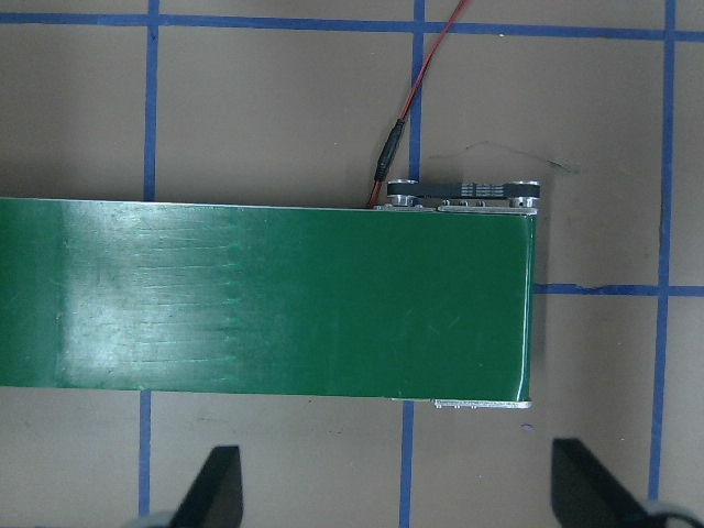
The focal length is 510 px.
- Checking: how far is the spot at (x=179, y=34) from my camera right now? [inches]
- 17.9 inches
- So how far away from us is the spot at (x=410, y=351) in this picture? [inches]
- 15.9 inches
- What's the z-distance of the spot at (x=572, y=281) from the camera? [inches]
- 18.6 inches
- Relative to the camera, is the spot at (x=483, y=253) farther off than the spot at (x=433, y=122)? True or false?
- false
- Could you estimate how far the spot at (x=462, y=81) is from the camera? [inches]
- 18.2 inches
